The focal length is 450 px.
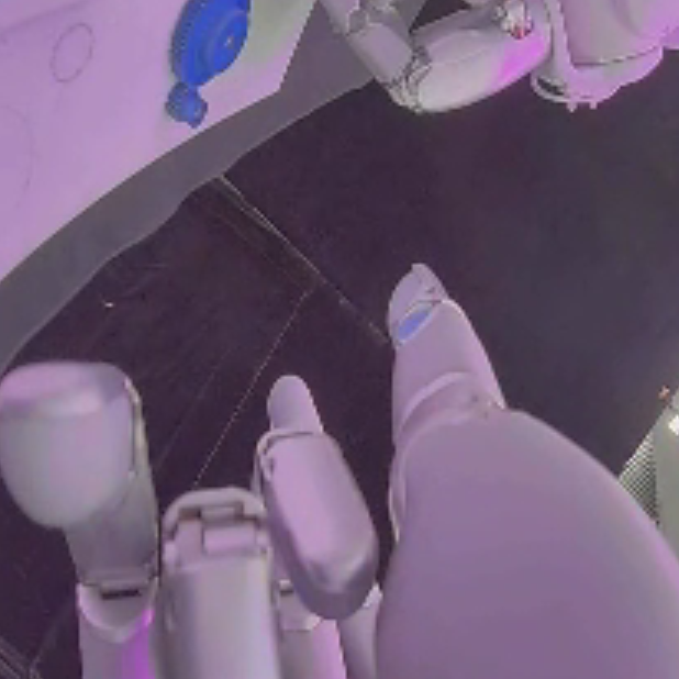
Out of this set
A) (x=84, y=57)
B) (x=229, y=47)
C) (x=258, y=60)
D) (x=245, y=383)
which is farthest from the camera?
(x=245, y=383)

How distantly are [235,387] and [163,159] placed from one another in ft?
1.895

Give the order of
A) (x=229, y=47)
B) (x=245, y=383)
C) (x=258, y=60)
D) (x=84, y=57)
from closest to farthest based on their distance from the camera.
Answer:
(x=84, y=57)
(x=229, y=47)
(x=258, y=60)
(x=245, y=383)

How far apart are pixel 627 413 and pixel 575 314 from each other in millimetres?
282

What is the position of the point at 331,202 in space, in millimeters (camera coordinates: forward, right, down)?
(1024, -23, -251)

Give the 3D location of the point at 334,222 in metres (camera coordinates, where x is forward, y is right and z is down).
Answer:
(1.031, -0.015, -0.216)

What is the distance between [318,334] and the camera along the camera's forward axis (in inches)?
39.09

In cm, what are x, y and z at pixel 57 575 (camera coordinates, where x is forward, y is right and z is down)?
(60.6, -46.5, 27.2)

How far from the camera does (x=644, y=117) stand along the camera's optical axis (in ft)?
2.865

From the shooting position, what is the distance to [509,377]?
1018mm

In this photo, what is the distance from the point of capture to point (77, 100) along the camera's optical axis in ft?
0.659

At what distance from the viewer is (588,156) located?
0.918 m

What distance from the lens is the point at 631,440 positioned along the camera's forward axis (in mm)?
1019

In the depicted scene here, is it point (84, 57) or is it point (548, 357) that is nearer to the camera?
point (84, 57)

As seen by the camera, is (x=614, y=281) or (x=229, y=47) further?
(x=614, y=281)

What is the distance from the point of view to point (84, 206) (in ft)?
0.823

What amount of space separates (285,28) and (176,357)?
0.572 metres

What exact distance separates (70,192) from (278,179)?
2.682ft

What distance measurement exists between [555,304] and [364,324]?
464 mm

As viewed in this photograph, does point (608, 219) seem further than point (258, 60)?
Yes

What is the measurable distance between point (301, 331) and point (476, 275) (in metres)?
0.414

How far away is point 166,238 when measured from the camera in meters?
0.862

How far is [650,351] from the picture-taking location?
38.14 inches
